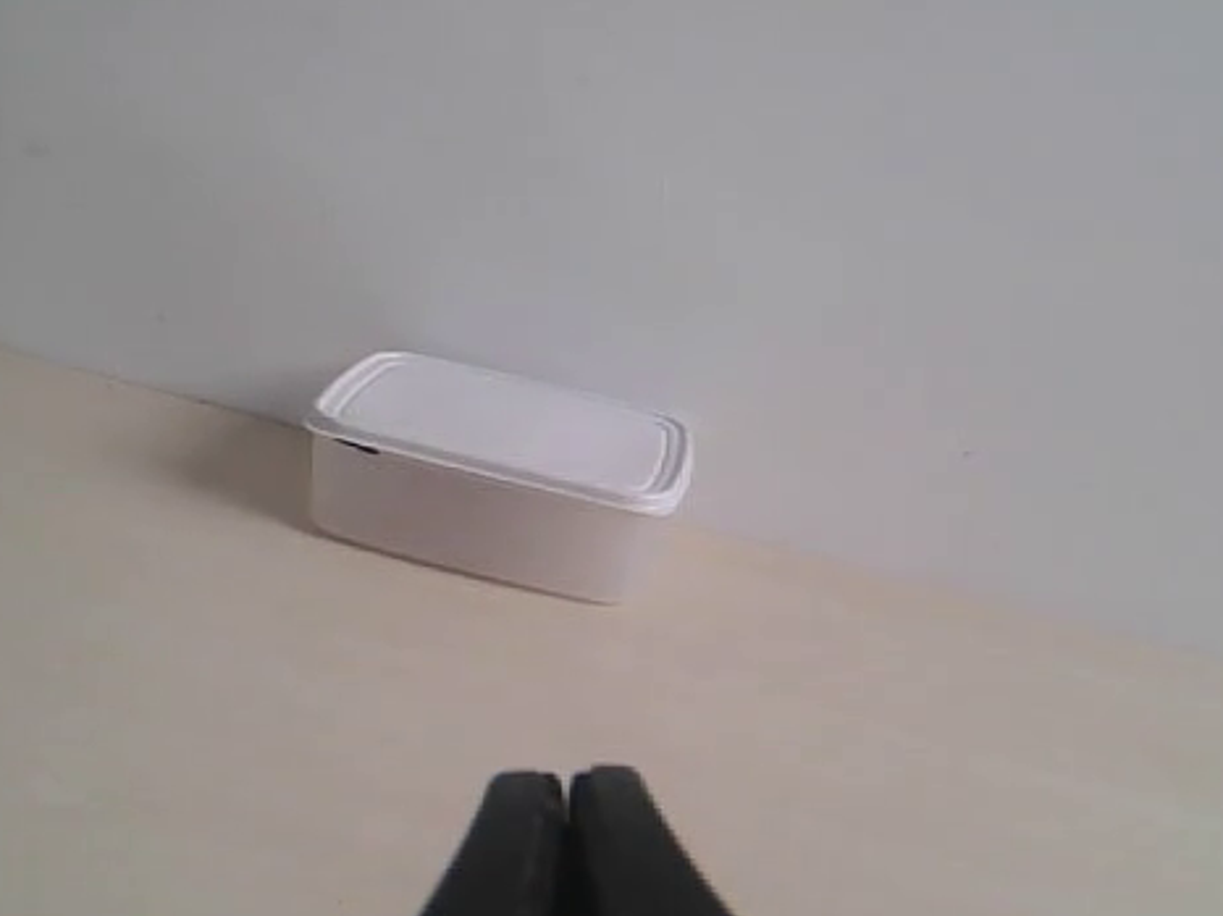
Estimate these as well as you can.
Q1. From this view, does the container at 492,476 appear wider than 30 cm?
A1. no

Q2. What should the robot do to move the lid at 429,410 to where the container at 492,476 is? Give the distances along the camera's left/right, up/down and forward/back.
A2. right 3.4 cm; down 3.4 cm; back 4.5 cm

